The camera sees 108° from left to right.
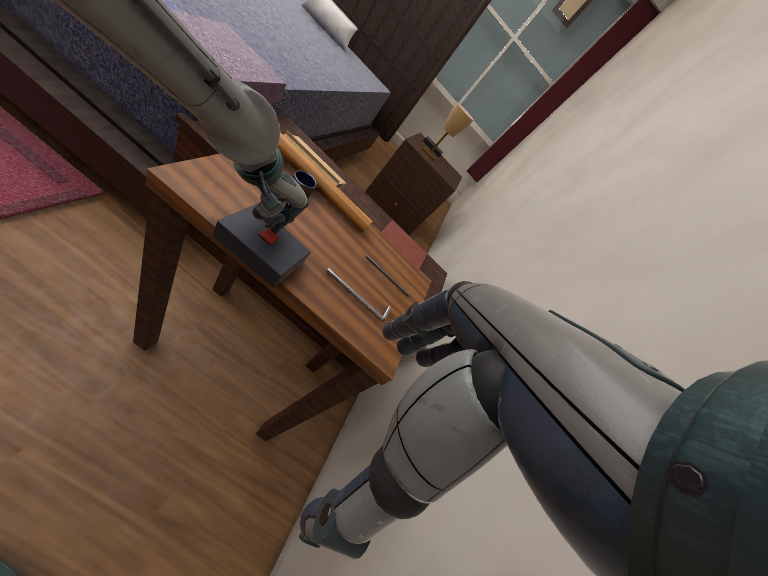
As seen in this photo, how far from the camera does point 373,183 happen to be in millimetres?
2473

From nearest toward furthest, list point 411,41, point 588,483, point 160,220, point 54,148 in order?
point 588,483 < point 160,220 < point 54,148 < point 411,41

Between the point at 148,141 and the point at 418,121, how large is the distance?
329.6cm

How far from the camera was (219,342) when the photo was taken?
3.752 ft

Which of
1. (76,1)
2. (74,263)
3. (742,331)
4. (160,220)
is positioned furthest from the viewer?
(74,263)

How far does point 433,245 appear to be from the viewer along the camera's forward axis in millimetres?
2741

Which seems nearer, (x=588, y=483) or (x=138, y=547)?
(x=588, y=483)

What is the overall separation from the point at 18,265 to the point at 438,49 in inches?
110.22

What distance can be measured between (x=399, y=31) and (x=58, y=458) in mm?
3126

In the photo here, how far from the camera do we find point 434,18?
2143 mm

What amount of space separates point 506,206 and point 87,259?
204.6 centimetres

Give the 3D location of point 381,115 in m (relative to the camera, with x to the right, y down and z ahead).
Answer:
(-0.024, -1.635, 2.639)

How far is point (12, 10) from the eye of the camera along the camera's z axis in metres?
0.992

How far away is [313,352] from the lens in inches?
54.37

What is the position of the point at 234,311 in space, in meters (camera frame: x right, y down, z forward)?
(-0.670, 0.105, 1.248)

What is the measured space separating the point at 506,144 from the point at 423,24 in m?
1.533

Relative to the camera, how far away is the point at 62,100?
960 millimetres

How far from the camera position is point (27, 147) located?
3.509 feet

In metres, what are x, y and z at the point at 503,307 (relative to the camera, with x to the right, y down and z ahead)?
(0.039, 0.006, 0.091)

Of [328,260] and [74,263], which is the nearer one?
[328,260]

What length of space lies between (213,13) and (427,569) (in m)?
2.042

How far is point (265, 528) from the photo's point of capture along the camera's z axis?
3.055 ft
